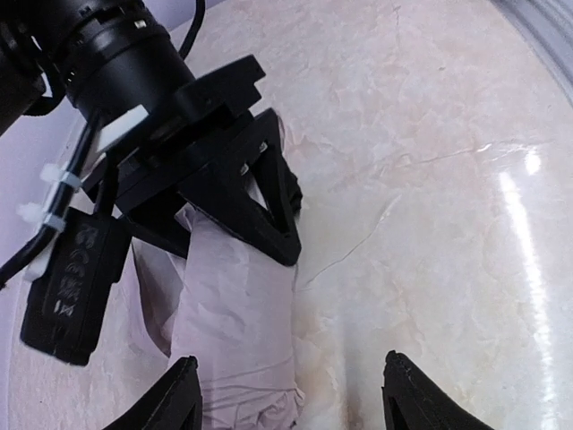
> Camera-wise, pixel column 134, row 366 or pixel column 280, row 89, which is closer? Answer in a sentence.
Looking at pixel column 134, row 366 and pixel column 280, row 89, the camera sits closer to pixel column 134, row 366.
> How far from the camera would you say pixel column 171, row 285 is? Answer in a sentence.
Pixel column 171, row 285 sits 22.8 cm from the camera.
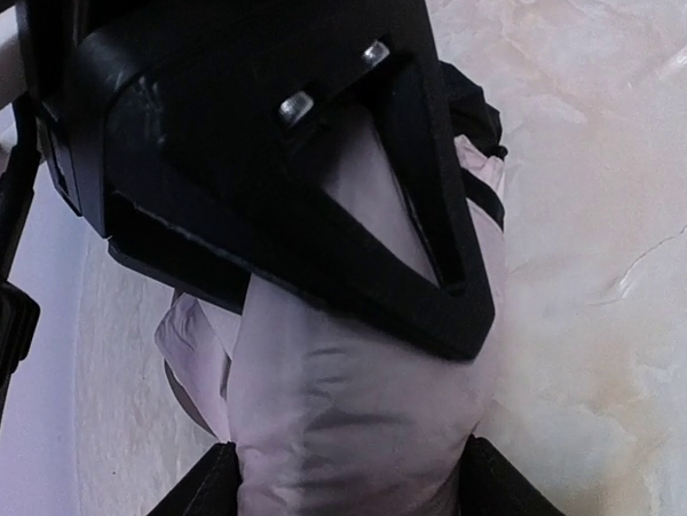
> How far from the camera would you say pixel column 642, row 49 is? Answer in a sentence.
Pixel column 642, row 49 sits 8.9 cm from the camera.
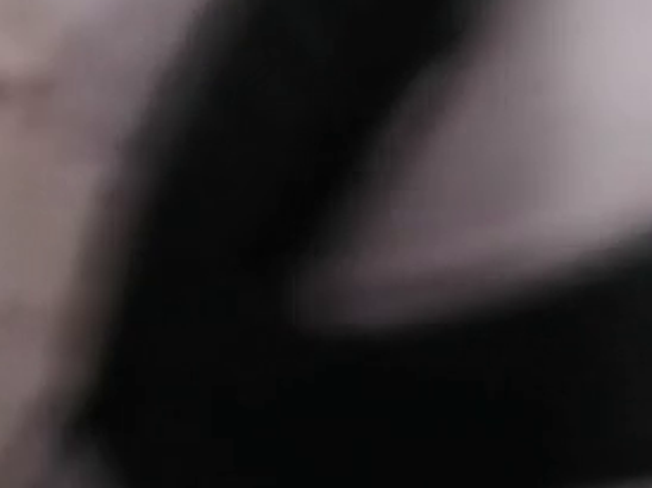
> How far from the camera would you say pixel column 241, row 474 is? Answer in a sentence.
Pixel column 241, row 474 sits 6.8 cm from the camera.
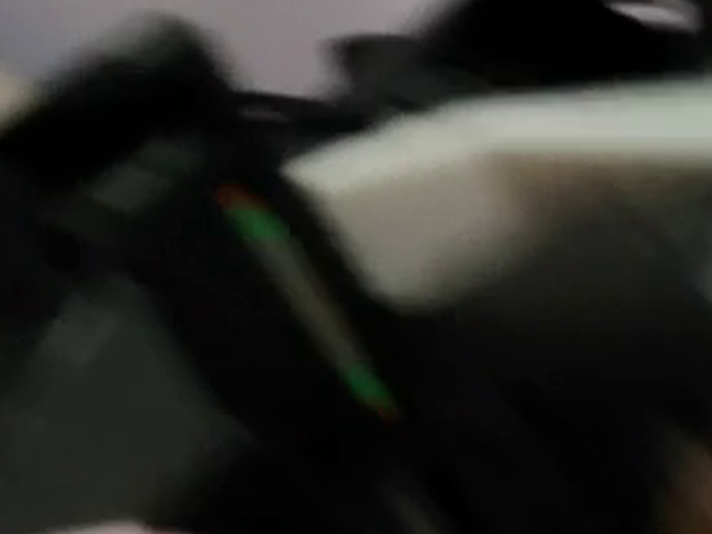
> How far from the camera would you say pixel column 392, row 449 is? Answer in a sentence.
Pixel column 392, row 449 sits 15.8 cm from the camera.
